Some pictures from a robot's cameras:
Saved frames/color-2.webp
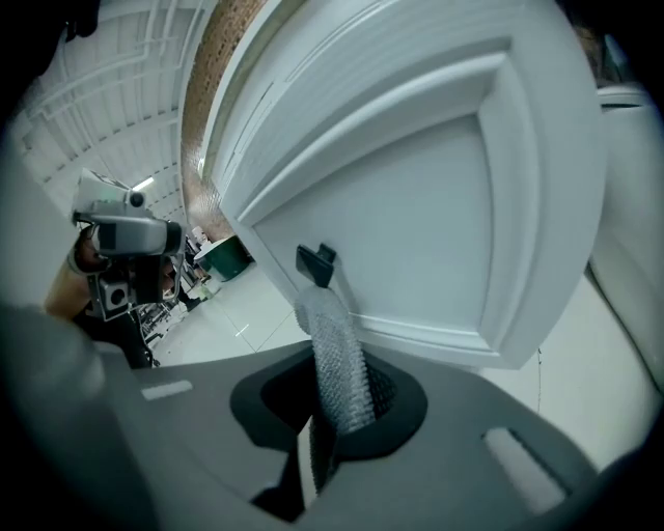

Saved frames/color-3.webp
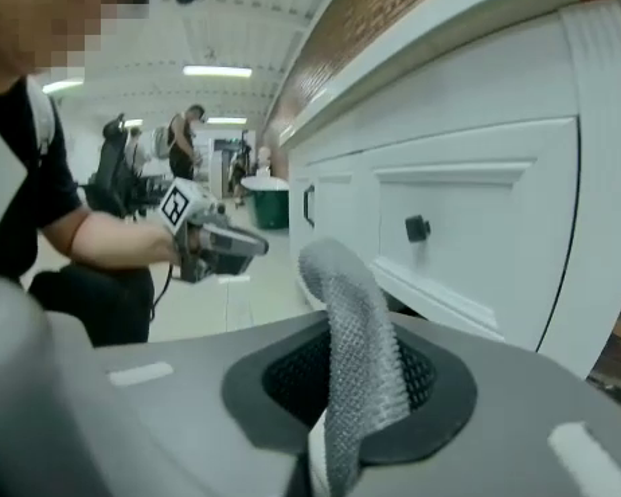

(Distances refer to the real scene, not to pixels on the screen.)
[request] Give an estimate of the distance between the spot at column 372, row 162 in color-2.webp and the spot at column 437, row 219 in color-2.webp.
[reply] 3.8 cm
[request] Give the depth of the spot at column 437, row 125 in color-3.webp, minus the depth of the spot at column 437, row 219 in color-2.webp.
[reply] 9.8 cm
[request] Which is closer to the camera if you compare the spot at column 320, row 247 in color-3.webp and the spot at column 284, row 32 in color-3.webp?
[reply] the spot at column 320, row 247 in color-3.webp
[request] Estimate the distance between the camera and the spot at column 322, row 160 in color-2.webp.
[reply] 6.9 cm
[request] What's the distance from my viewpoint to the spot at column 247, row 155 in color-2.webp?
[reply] 9.3 cm
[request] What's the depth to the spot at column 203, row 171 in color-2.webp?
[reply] 54.0 cm
